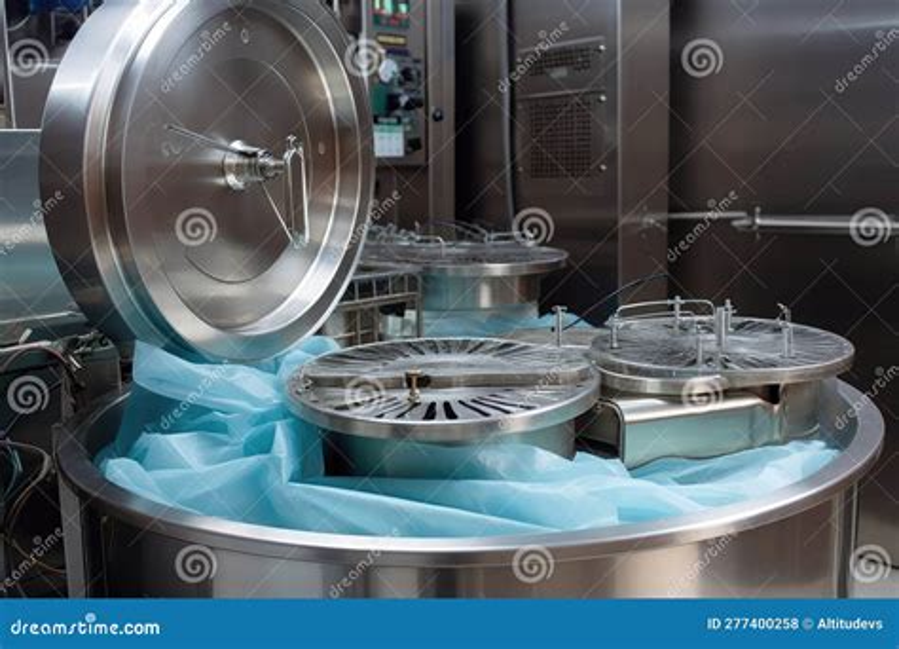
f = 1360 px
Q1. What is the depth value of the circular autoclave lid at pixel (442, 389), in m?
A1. About 1.870m from the camera.

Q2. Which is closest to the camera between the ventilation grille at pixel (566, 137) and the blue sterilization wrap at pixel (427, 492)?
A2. Looks like the blue sterilization wrap.

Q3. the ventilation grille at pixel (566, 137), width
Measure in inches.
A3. It's about 7.9in across.

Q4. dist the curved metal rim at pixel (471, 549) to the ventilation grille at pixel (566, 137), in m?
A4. approx 2.390m

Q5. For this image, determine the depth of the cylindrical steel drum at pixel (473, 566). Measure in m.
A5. The camera is 1.492m from the cylindrical steel drum at pixel (473, 566).

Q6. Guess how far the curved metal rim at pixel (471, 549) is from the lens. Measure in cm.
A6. About 149.1cm.

